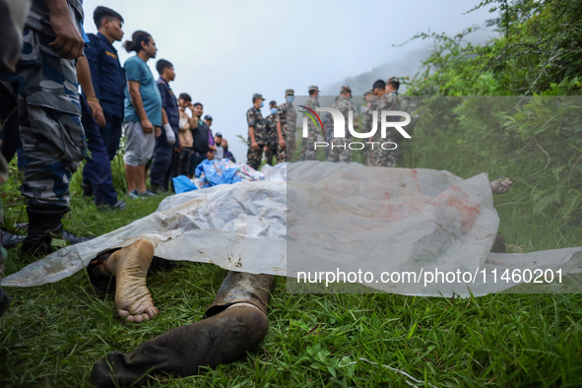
Before I go further, how long is the person in blue shirt near <101, 107> (centimetres)? A rough figure will do. Tell me briefly. Answer: Approximately 168 cm.
